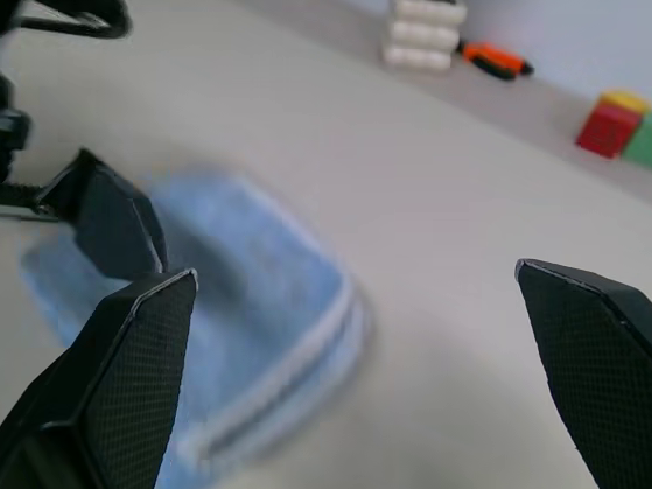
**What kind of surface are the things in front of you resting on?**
A plain, pale flat surface

**The surface at column 256, row 456 is it farther from camera than the surface at column 637, row 103?**
no

**Depth reading at the surface at column 203, row 205? Reply in plain English.**
It's roughly 29.0 cm from the lens.

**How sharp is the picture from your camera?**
Most of the scene is blurry, while the gripper's fingers look sharper.

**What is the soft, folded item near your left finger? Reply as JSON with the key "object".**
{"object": "cloth"}

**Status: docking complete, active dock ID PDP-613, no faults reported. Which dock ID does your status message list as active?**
The active dock ID is PDP-613.

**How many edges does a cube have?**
Twelve edges

**Estimate the distance from the camera to the towel seen at column 251, row 348. Reply in plain English.**
Depth: 21.0 cm.

